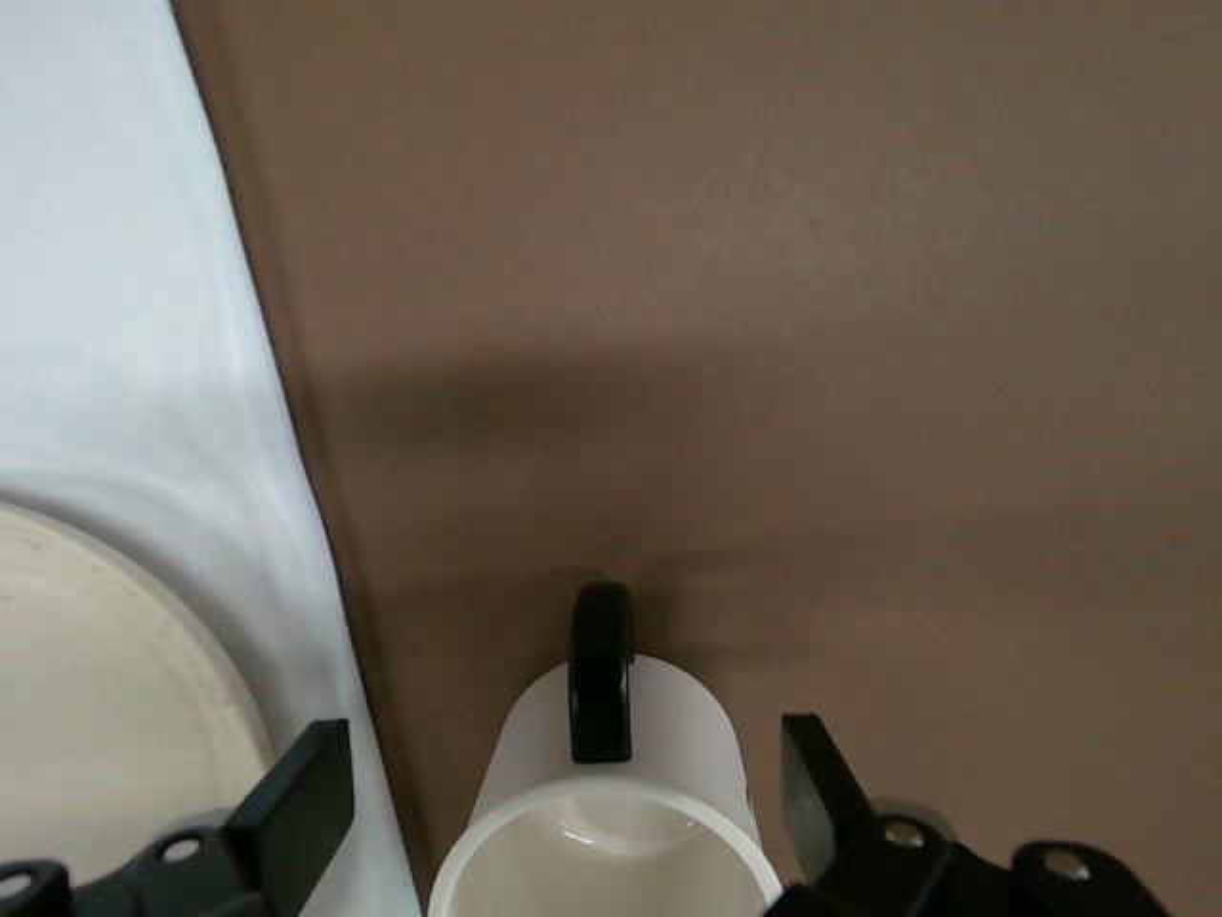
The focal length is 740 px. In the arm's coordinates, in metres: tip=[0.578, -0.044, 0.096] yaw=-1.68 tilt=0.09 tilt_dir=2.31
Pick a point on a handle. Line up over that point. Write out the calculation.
Handle: pixel (600, 650)
Where the gripper would land: (580, 665)
Error right in the image ≈ 0.006 m
Error up in the image ≈ 0.004 m
Image right, in the arm's axes = (cos(yaw), sin(yaw)) = (cos(-1.68), sin(-1.68)) = (-0.109, -0.994)
Image up, in the arm's axes = (-sin(yaw), cos(yaw)) = (0.994, -0.109)
Move = error right × image right + error up × image up = 0.006 × (-0.109, -0.994) + 0.004 × (0.994, -0.109) = (0.003, -0.006) m
New position = tip + move = (0.578, -0.044) + (0.003, -0.006) = (0.581, -0.050) m
Length of the move = √(0.003² + (-0.006)²) = 0.007 m
Already lined up (within 0.02 m)? 0.007 < 0.02, so yes
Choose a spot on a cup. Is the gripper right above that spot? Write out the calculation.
Cup: pixel (669, 831)
Where the gripper would land: (580, 665)
Error right in the image ≈ 0.026 m
Error up in the image ≈ -0.096 m
Image right, in the arm's axes = (cos(yaw), sin(yaw)) = (cos(-1.68), sin(-1.68)) = (-0.109, -0.994)
Image up, in the arm's axes = (-sin(yaw), cos(yaw)) = (0.994, -0.109)
Move = error right × image right + error up × image up = 0.026 × (-0.109, -0.994) + (-0.096) × (0.994, -0.109) = (-0.098, -0.015) m
New position = tip + move = (0.578, -0.044) + (-0.098, -0.015) = (0.480, -0.059) m
Length of the move = √((-0.098)² + (-0.015)²) = 0.099 m
Lined up (within 0.02 m)? 0.099 ≥ 0.02, so no
